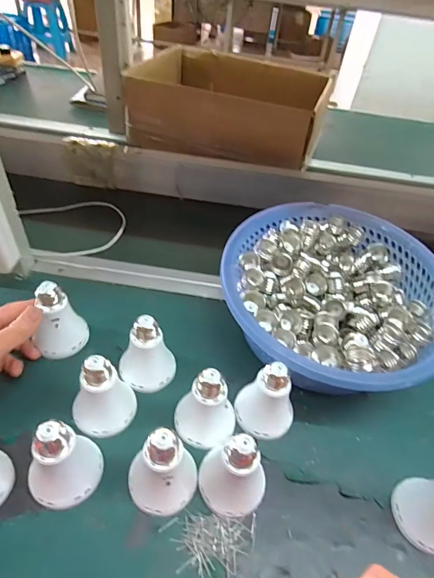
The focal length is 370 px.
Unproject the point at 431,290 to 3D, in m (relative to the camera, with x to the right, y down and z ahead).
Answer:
(0.269, 0.002, 0.471)

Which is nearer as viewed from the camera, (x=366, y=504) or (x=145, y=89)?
(x=366, y=504)

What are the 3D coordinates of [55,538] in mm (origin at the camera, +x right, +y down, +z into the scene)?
(-140, 217, 325)

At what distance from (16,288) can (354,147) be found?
100.1 centimetres

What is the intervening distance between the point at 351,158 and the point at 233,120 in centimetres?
51.3

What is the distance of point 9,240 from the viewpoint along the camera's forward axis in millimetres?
480

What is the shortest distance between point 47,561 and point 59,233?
1.834ft

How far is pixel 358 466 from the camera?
39.7 centimetres

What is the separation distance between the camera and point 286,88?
3.036 ft

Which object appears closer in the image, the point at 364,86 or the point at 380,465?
the point at 380,465

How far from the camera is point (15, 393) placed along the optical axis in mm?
419

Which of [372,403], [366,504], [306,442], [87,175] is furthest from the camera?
[87,175]

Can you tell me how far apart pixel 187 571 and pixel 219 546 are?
0.108 feet

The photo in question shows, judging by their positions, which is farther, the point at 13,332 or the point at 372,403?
the point at 372,403

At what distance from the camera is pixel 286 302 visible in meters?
0.452

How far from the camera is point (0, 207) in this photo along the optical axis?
45.3 cm

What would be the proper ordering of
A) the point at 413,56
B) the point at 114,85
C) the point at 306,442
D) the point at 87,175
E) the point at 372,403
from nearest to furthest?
1. the point at 306,442
2. the point at 372,403
3. the point at 87,175
4. the point at 114,85
5. the point at 413,56

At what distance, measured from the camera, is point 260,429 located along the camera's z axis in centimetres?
40.4

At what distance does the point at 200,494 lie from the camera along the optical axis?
0.361m

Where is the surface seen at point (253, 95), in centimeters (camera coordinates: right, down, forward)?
(9.3, -49.9, 96.6)

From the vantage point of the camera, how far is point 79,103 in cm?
101.8

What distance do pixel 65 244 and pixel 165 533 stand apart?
0.569 m

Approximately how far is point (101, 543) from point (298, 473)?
0.196 metres
